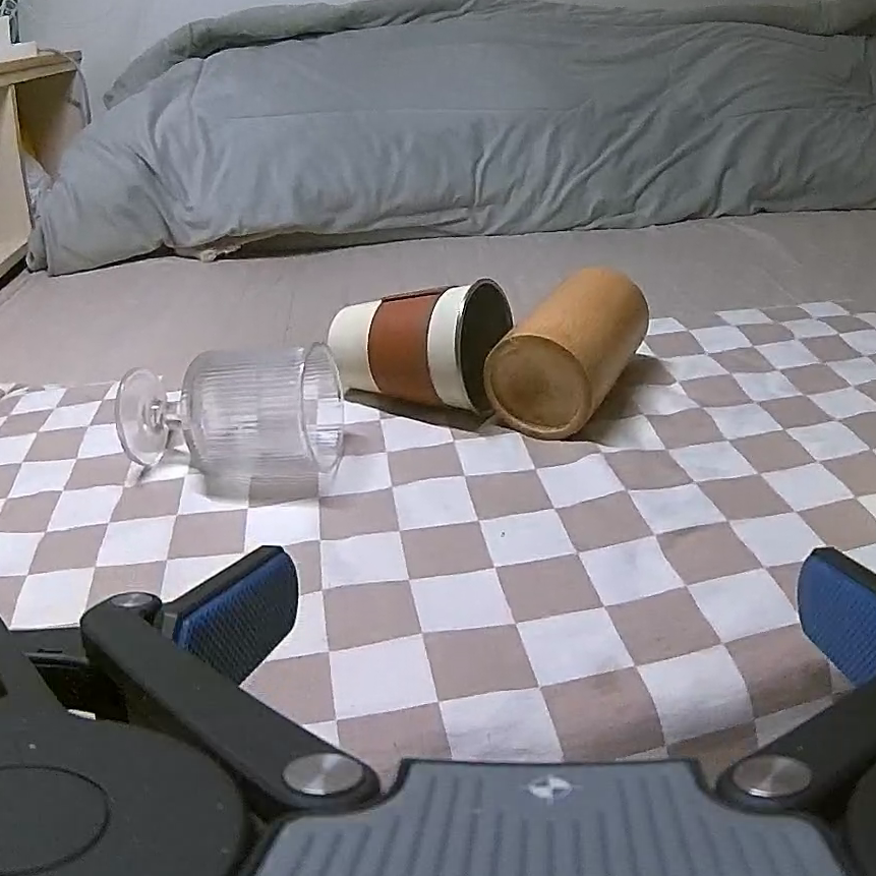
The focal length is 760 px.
If this image were shown on a transparent display and viewed from its back, is the wooden cup at (558, 365) to the left or right of the cream-and-brown cup at (416, 347)?
Answer: Left
Counting items across the picture from one side, which side, left or right, should you count from for the wooden cup at (558, 365) to be counted before the cream-and-brown cup at (416, 347)?
Answer: Right
